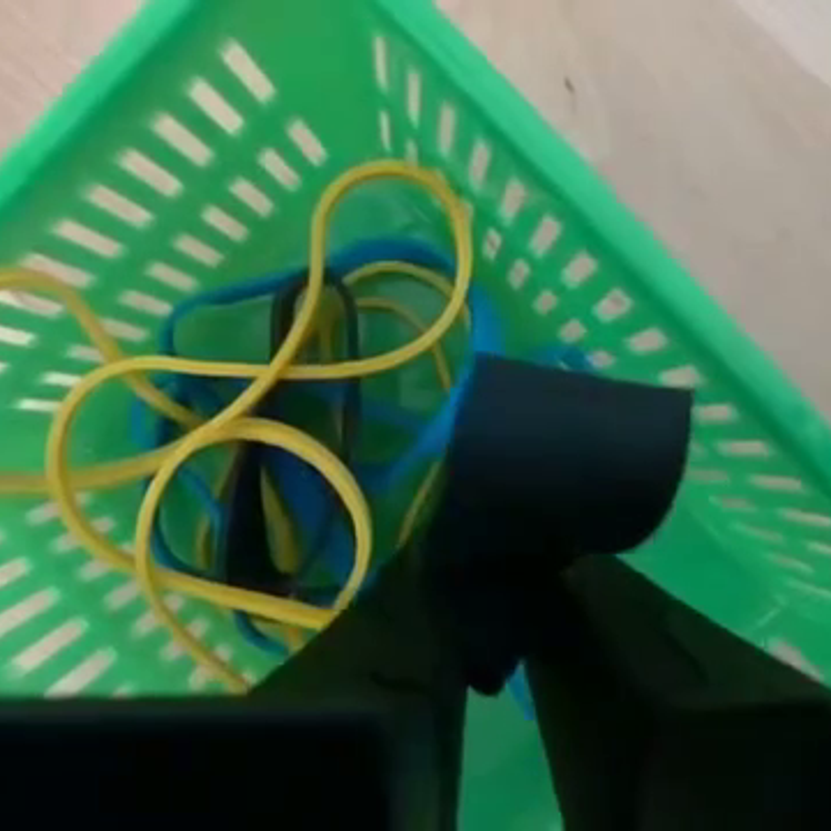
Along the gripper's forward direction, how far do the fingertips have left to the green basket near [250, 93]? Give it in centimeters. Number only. 2.7
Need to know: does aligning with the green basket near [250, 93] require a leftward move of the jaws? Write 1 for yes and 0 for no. 1
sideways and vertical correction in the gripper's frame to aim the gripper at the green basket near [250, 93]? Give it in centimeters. 3.8 to the left, 6.1 up
